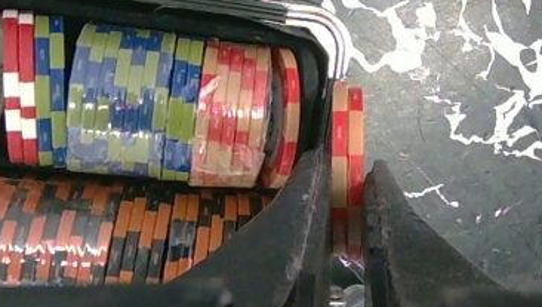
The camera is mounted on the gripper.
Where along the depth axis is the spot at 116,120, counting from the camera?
16.0 cm
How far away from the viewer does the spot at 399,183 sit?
22.4 cm
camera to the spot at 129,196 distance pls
18.2 cm
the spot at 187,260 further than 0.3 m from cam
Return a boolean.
false
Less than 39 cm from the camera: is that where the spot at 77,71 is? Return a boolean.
true
